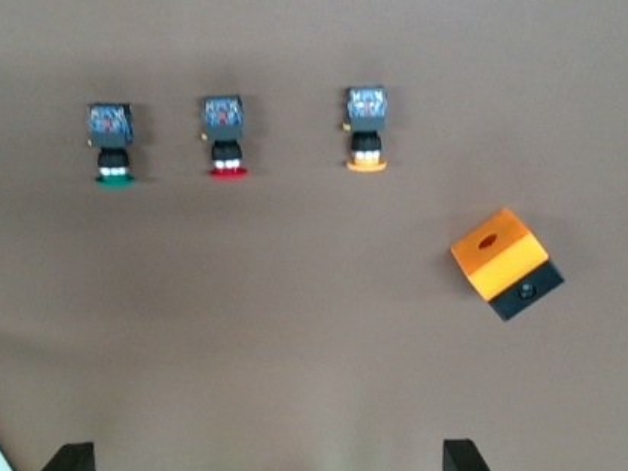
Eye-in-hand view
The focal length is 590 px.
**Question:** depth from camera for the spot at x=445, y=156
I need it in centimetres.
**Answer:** about 59.0 centimetres

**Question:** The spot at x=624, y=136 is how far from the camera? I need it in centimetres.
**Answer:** about 58.6 centimetres

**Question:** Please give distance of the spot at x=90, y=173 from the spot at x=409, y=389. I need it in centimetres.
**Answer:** about 42.8 centimetres

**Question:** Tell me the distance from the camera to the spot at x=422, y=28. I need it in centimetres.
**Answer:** about 54.5 centimetres

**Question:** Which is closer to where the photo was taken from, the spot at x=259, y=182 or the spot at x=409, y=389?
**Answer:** the spot at x=259, y=182

